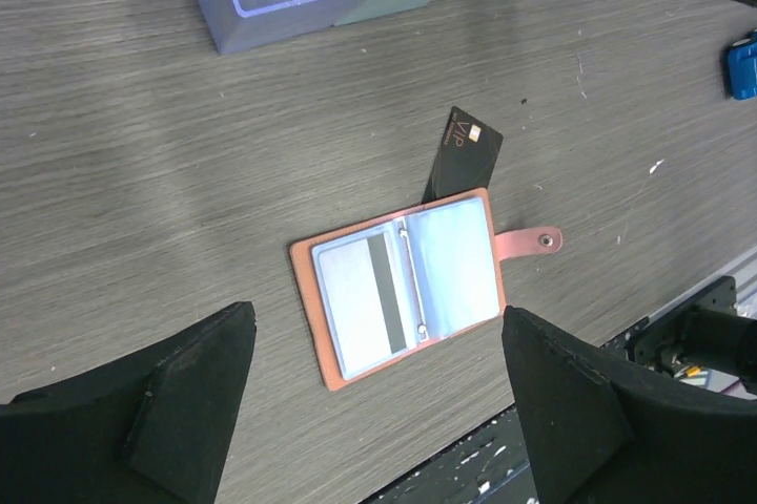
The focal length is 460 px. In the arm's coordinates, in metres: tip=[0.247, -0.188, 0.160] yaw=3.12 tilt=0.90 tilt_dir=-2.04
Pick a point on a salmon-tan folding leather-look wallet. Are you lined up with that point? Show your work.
Salmon-tan folding leather-look wallet: at (399, 275)
Going straight down, the gripper lands at: (263, 263)
Offset right in the picture ≈ 0.092 m
Offset up in the picture ≈ -0.012 m
Picture right, in the arm's axes = (cos(yaw), sin(yaw)) = (cos(3.12), sin(3.12)) = (-1.000, 0.022)
Picture up, in the arm's axes = (-sin(yaw), cos(yaw)) = (-0.022, -1.000)
Move = offset right * picture right + offset up * picture up = 0.092 * (-1.000, 0.022) + (-0.012) * (-0.022, -1.000) = (-0.092, 0.014) m
Goal = tip + move = (0.247, -0.188) + (-0.092, 0.014) = (0.155, -0.174) m
Distance to move = sqrt((-0.092)^2 + 0.014^2) = 0.093 m
Lined up (within 0.02 m)? 0.093 >= 0.02, so no
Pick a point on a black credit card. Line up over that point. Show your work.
Black credit card: at (469, 146)
Going straight down, the gripper lands at: (263, 263)
Offset right in the picture ≈ 0.155 m
Offset up in the picture ≈ 0.081 m
Picture right, in the arm's axes = (cos(yaw), sin(yaw)) = (cos(3.12), sin(3.12)) = (-1.000, 0.022)
Picture up, in the arm's axes = (-sin(yaw), cos(yaw)) = (-0.022, -1.000)
Move = offset right * picture right + offset up * picture up = 0.155 * (-1.000, 0.022) + 0.081 * (-0.022, -1.000) = (-0.157, -0.078) m
Goal = tip + move = (0.247, -0.188) + (-0.157, -0.078) = (0.090, -0.266) m
Distance to move = sqrt((-0.157)^2 + (-0.078)^2) = 0.175 m
Already lined up (within 0.02 m)? 0.175 >= 0.02, so no
